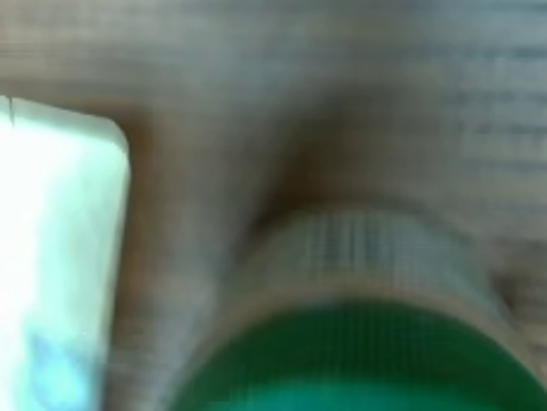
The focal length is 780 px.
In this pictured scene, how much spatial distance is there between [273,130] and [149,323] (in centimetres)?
5.5

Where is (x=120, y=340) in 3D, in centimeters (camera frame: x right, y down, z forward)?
(-3.6, 3.2, 18.6)

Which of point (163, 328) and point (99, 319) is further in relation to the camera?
point (163, 328)

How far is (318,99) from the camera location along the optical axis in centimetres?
16.6

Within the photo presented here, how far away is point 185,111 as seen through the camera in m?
0.170

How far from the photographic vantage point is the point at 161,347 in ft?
0.607

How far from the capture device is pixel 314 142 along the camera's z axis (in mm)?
169

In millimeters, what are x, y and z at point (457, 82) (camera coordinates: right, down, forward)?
(39, -26, 162)

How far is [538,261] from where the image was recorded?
0.170m

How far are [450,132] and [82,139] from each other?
7.7 centimetres

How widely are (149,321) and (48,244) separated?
0.036 meters

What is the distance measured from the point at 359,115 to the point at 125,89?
0.052 meters

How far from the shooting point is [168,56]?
16.8cm

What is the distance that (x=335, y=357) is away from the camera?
85 mm

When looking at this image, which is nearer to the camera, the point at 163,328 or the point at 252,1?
the point at 252,1

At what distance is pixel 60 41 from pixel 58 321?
0.060 meters

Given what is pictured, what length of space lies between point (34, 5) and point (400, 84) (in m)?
0.081

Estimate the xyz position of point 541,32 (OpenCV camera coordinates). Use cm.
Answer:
(5.6, -3.6, 15.8)

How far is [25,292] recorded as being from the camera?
0.161 meters

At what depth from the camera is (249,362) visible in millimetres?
89
